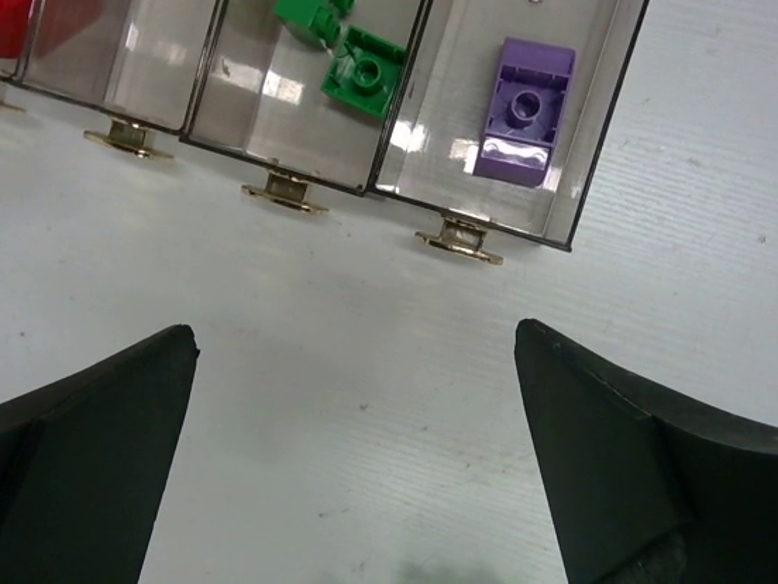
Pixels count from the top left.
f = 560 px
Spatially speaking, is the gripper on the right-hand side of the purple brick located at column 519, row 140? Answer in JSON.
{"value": false}

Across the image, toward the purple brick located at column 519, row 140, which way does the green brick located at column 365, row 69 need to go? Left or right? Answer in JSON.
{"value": "right"}

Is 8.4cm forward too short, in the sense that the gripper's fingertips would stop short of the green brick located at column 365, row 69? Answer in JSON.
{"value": true}

